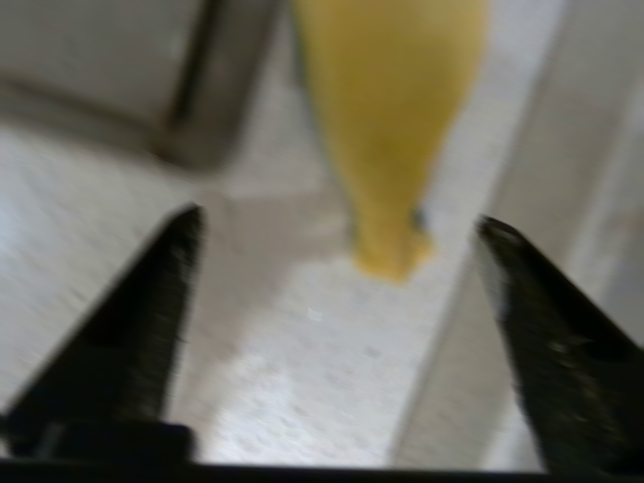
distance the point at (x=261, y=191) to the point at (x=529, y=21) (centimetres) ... 12.7
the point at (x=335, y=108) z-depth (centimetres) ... 14.5
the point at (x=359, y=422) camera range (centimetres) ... 17.4
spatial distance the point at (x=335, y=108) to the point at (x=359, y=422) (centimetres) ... 12.1
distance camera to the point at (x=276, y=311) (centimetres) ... 15.7
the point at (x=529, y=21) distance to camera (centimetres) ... 17.4
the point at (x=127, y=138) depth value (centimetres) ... 13.7
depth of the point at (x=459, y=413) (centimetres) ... 16.7
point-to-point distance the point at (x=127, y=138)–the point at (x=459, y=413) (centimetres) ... 15.5
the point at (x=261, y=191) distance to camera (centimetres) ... 14.9
